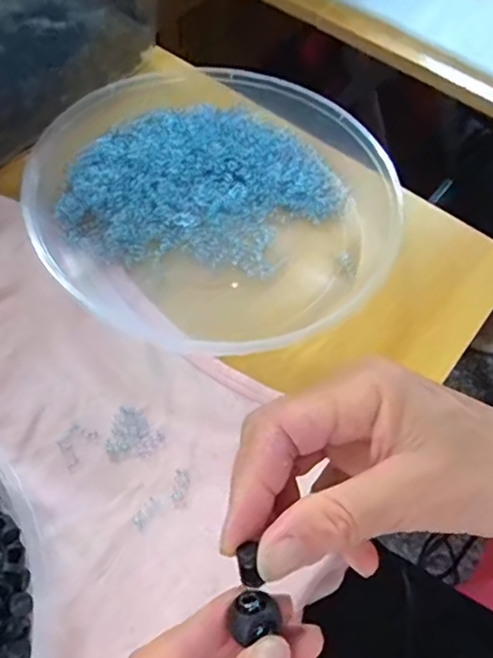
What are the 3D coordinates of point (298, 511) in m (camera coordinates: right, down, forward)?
(0.017, 0.061, 0.192)

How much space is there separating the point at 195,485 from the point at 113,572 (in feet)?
0.193

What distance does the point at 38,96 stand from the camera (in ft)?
1.179

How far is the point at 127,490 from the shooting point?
0.296 meters

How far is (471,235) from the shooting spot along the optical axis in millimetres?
403

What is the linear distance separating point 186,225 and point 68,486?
0.591ft

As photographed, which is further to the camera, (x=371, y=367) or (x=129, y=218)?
(x=129, y=218)

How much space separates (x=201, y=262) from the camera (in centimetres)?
36.5

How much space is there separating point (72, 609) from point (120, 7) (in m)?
0.393

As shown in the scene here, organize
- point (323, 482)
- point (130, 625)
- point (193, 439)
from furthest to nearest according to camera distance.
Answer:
point (193, 439) > point (130, 625) > point (323, 482)

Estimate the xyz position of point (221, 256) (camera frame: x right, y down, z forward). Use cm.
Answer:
(-1.7, -4.7, 36.7)

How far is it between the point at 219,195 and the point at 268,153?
51 mm

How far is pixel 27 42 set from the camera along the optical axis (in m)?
0.330

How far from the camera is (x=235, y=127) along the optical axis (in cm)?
40.3

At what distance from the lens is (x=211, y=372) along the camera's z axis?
1.082ft

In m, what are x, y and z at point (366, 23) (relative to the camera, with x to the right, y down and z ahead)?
(0.123, -0.314, 0.586)

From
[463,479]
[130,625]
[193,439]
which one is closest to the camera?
[463,479]

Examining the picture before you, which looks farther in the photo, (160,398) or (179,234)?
(179,234)

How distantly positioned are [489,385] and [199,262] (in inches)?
29.10

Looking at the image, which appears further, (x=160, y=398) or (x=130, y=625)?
(x=160, y=398)

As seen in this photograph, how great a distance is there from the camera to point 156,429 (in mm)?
310

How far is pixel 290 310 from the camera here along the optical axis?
1.152ft

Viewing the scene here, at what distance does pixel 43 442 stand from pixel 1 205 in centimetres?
17.0
